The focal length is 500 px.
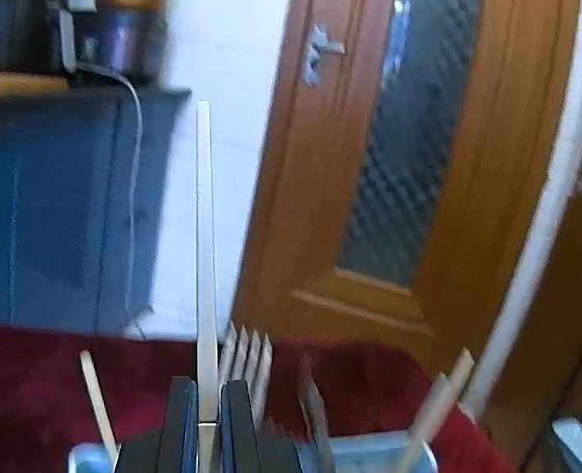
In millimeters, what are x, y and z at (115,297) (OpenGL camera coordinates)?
(-515, -179, -1411)

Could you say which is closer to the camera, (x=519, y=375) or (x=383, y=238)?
(x=519, y=375)

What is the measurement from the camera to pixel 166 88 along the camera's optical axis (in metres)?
1.37

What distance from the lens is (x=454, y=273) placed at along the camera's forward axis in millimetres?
1523

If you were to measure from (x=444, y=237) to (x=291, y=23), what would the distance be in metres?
0.79

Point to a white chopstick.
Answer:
[206, 243]

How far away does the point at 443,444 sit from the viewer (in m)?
0.44

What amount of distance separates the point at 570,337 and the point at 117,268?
124.3 cm

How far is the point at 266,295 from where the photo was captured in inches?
64.81

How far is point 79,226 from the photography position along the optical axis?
1.09 meters

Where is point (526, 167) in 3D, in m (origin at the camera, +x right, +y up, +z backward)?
(0.721, 0.212, -1.399)

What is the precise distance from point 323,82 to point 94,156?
0.71 m

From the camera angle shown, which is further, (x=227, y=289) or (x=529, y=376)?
(x=227, y=289)

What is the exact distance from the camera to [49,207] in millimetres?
954

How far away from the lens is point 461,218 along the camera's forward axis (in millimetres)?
1480

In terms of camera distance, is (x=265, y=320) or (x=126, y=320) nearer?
(x=126, y=320)

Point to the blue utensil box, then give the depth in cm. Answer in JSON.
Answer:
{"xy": [375, 466], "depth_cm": 26.7}

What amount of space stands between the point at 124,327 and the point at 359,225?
32.14 inches

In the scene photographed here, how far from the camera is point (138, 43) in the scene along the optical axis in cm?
127.6
